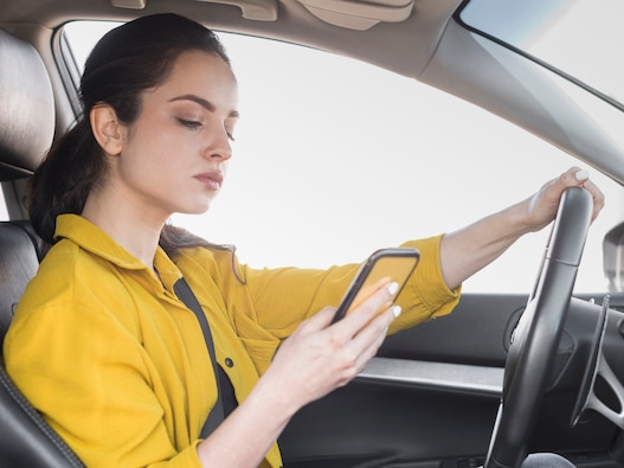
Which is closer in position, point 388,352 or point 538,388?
point 538,388

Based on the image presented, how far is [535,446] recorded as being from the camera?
53.6 inches

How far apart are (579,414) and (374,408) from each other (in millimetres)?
810

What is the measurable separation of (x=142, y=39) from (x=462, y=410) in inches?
43.8

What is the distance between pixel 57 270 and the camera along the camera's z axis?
3.51ft

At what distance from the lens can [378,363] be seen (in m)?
1.95

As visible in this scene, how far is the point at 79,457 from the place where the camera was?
942mm

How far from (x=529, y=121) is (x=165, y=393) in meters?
1.06

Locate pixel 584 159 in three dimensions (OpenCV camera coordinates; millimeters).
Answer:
(605, -166, 1636)

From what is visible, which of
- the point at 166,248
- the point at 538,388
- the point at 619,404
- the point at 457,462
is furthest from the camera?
the point at 457,462

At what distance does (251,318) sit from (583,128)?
0.85m

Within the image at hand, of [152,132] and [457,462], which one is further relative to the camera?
[457,462]

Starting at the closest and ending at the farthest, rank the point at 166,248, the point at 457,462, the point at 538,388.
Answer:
the point at 538,388 → the point at 166,248 → the point at 457,462

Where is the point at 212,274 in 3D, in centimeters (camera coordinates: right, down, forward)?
(-20, 8, 153)

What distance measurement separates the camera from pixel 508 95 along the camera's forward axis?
1677mm

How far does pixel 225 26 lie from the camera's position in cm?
180

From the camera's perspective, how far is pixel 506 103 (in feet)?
5.52

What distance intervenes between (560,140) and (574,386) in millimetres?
684

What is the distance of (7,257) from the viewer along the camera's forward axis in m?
1.27

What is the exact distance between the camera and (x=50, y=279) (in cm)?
106

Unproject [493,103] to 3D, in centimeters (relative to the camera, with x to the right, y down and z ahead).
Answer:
(42, -30, 170)

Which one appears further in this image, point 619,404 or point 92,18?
point 92,18

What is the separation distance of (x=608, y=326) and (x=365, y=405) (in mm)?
720
